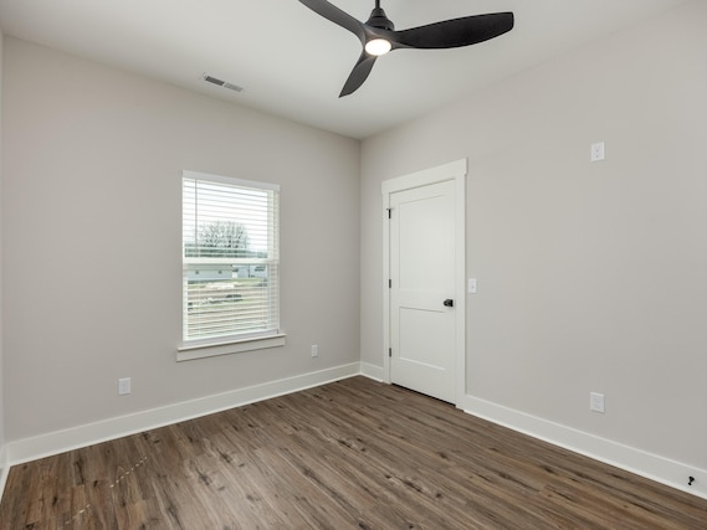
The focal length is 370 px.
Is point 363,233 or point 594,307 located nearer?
point 594,307

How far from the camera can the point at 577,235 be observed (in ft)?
8.56

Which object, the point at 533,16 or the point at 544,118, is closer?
the point at 533,16

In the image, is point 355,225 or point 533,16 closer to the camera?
point 533,16

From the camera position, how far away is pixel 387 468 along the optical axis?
7.72 ft

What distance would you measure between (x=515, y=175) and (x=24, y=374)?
382 cm

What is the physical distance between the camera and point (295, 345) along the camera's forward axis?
386 cm

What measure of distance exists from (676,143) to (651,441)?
1.81 metres

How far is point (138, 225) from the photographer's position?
290 cm

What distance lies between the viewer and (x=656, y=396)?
2265 mm

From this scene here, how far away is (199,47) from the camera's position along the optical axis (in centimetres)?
256

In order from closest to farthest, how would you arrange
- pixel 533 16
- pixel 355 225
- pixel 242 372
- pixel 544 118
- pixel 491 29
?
1. pixel 491 29
2. pixel 533 16
3. pixel 544 118
4. pixel 242 372
5. pixel 355 225

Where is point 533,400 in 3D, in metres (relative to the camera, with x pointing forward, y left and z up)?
(2.84, -1.38, -1.04)

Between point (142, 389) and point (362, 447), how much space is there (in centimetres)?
179

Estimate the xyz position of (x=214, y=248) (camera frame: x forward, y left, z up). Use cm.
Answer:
(331, 125, 14)

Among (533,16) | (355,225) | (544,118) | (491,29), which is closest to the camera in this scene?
(491,29)

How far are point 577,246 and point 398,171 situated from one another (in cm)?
194

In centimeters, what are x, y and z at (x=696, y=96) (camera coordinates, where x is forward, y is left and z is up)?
(212, -196, 97)

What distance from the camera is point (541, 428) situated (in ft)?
9.11

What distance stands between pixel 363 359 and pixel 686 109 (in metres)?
3.52

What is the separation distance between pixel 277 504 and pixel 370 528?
0.53 metres

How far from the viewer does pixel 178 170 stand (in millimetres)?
3092

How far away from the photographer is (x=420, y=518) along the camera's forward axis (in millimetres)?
1893
